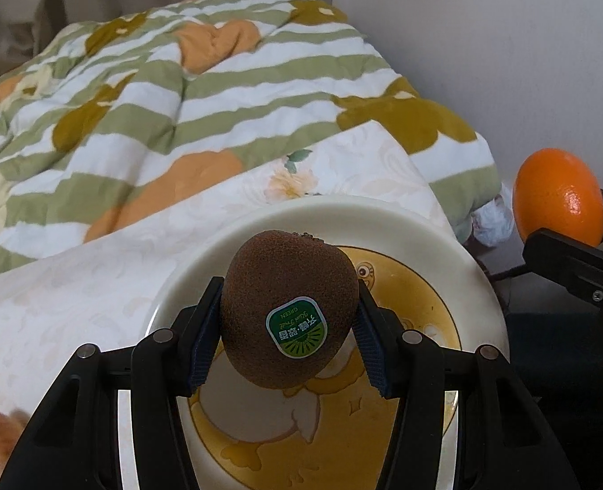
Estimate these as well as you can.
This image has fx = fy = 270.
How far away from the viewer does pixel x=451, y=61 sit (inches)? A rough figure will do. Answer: 20 in
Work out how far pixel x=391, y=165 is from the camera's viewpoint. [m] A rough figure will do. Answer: 0.19 m
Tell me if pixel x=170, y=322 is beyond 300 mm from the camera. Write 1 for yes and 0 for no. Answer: 0
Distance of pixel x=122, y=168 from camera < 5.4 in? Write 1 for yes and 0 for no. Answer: 0
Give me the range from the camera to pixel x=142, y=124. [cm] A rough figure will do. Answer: 35 cm
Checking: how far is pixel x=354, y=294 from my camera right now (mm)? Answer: 95 mm
